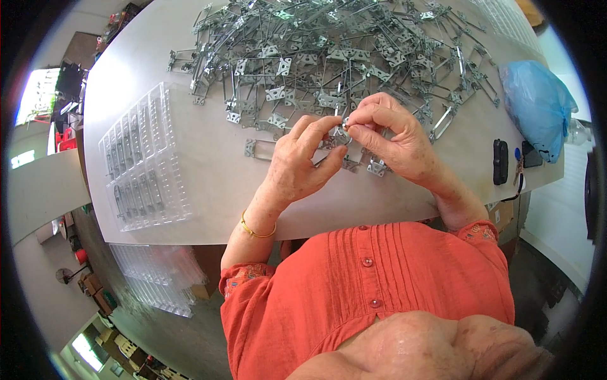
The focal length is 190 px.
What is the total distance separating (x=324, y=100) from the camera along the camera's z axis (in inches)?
11.04

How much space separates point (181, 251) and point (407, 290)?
2.459ft

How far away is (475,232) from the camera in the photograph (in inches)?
9.44

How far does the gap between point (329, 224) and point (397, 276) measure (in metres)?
0.18

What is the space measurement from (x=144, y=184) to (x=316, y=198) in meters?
0.47

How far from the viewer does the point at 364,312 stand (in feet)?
0.60

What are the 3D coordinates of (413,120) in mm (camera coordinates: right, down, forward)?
(128, -89, 191)

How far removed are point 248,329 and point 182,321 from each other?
259.2 cm

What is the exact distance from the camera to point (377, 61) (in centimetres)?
29.1

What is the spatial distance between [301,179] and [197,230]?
0.34 m

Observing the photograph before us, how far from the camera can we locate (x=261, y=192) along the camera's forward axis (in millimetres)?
290

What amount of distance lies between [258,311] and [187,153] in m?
0.34

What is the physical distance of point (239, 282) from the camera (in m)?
0.29

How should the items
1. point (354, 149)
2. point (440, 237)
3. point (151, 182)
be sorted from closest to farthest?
point (440, 237) → point (354, 149) → point (151, 182)

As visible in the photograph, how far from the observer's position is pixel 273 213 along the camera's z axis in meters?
0.29

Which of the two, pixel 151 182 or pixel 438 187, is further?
pixel 151 182

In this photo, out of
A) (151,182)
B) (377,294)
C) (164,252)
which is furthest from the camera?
(164,252)

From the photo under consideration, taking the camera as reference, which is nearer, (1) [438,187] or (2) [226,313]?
(1) [438,187]

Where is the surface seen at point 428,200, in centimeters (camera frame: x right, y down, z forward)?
(25.5, 1.0, 34.0)

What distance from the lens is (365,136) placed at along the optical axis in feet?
0.72

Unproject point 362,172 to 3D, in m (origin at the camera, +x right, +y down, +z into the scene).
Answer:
(0.106, -0.042, 0.343)

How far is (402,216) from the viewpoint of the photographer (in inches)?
13.92

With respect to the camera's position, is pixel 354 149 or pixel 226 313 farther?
pixel 354 149
